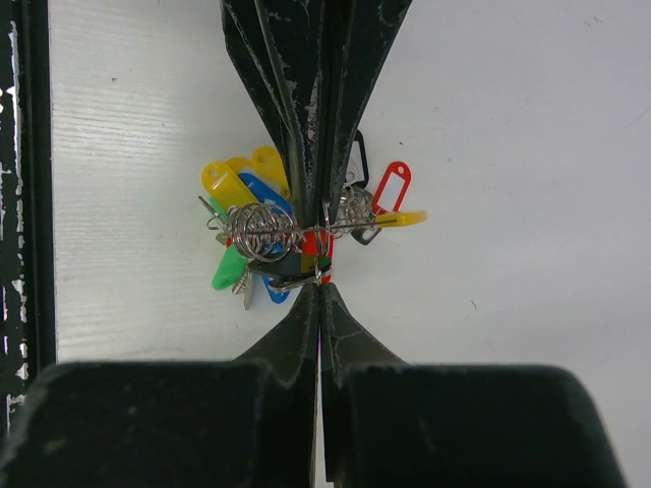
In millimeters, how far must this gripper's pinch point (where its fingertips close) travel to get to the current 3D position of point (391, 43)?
86

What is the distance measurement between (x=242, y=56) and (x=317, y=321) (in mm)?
104

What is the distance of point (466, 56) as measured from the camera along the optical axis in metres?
0.33

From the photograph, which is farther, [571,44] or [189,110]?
[571,44]

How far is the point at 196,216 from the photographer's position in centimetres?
25.7

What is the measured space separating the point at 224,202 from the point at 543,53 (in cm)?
32.2

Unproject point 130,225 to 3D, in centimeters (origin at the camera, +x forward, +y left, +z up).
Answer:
(24.4, 12.0, 1.2)

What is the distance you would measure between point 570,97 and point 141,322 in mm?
415

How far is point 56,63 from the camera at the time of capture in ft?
0.75

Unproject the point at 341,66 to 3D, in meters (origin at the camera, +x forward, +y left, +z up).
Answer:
(0.106, -0.004, 0.048)

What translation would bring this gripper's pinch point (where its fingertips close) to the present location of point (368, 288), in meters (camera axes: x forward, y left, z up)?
(0.152, -0.035, -0.016)

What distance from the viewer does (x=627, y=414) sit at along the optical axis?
1.345ft

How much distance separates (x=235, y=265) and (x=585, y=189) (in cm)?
34.2

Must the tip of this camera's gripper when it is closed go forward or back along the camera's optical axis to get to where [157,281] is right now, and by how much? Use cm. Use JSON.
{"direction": "forward", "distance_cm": 10.0}

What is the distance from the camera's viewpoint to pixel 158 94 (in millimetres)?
248

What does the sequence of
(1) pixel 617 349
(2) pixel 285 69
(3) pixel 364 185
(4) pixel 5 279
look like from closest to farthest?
(2) pixel 285 69 < (4) pixel 5 279 < (3) pixel 364 185 < (1) pixel 617 349

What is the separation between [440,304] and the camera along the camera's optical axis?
326 millimetres

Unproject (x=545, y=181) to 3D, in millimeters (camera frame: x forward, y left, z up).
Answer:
(364, -204, 59)

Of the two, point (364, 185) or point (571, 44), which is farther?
point (571, 44)

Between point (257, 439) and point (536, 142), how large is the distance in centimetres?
39.7

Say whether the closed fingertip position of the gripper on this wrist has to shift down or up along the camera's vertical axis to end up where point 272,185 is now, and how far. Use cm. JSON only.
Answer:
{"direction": "up", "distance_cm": 5.8}

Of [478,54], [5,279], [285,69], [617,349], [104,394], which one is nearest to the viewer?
[104,394]

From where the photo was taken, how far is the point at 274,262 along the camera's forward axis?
6.77 inches

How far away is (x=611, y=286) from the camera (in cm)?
39.8

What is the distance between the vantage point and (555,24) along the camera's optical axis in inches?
14.40

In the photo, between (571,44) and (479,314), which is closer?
(479,314)

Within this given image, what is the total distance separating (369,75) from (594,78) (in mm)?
389
